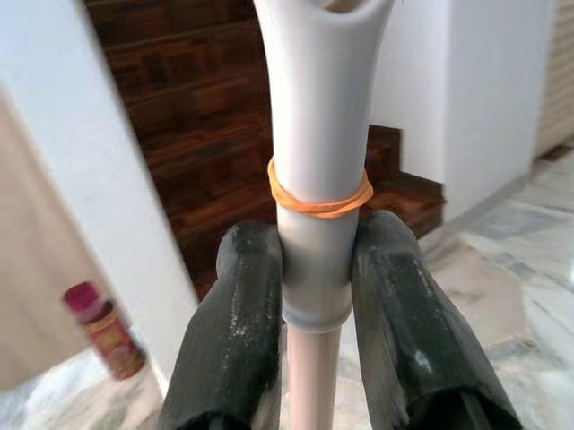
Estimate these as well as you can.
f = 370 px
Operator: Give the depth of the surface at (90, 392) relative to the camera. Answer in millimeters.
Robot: 1043 millimeters
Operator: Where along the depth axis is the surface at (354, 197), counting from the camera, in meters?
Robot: 0.080 meters
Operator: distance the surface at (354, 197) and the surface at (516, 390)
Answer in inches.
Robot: 39.6 inches
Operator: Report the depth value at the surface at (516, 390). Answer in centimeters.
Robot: 84.4 centimeters
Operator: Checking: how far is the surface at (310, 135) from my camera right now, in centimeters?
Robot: 6.9 centimeters
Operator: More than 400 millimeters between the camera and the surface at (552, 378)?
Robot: Yes
